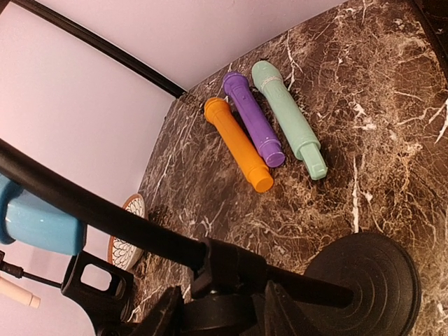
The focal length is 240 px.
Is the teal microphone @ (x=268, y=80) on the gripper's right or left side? right
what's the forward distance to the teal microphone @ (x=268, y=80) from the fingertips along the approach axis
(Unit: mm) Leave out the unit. 287
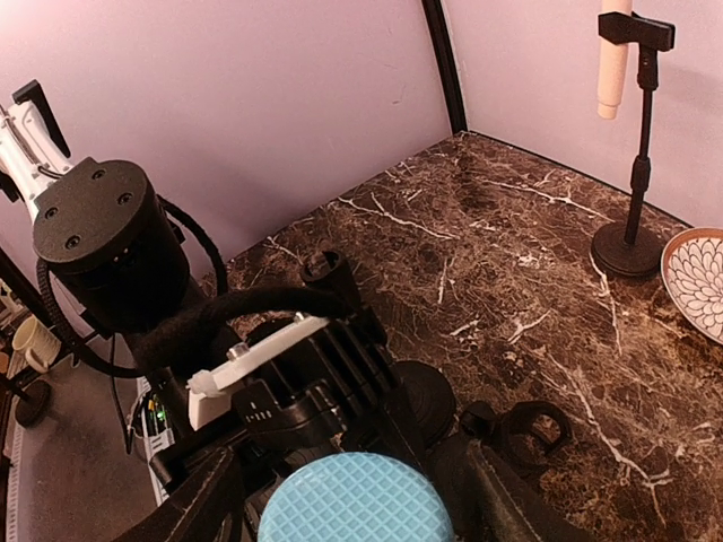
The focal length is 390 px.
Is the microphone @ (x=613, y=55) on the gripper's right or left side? right
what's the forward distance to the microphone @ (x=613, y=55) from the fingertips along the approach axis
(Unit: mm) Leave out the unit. 307
